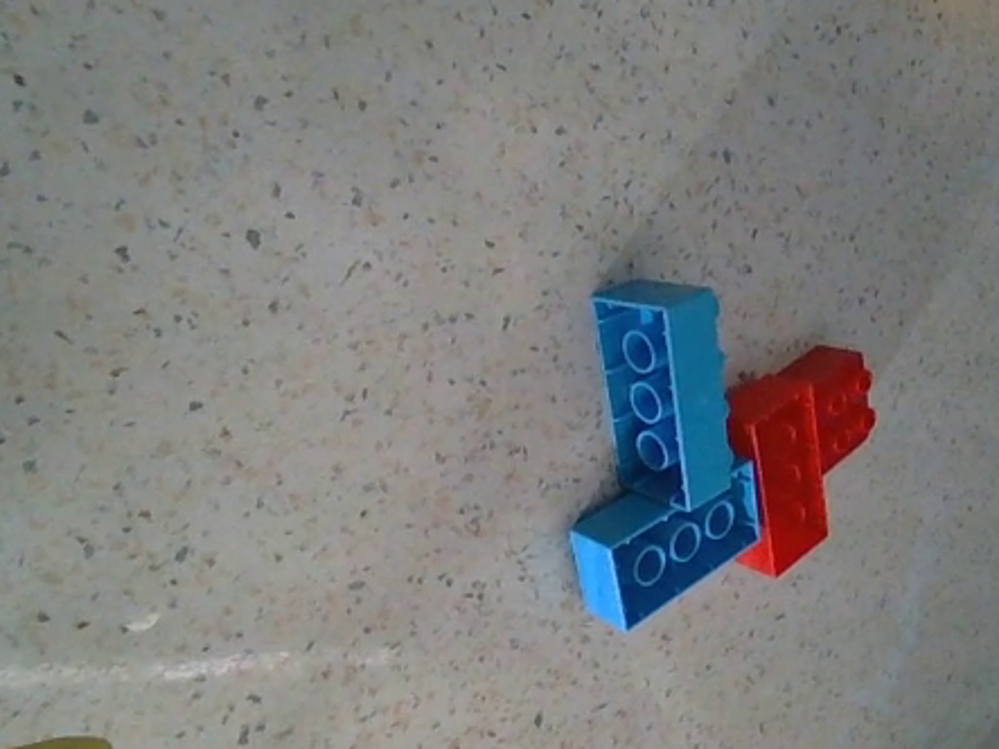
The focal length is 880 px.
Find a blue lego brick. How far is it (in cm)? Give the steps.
Location: (664, 359)
Edges: (653, 283), (679, 507)
Size in the image = sqrt((679 - 653)^2 + (507 - 283)^2) = 226 px
Actual size: about 6.8 cm
Depth = focal length * actual size / size in the image = 880 * 6.8 / 226 = 26.5 cm
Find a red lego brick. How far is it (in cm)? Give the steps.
Location: (774, 409)
Edges: (770, 375), (785, 569)
Size in the image = sqrt((785 - 770)^2 + (569 - 375)^2) = 195 px
Actual size: about 6.9 cm
Depth = focal length * actual size / size in the image = 880 * 6.9 / 195 = 31.1 cm
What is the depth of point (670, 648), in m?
0.32
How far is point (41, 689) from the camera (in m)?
0.19
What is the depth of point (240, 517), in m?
0.21
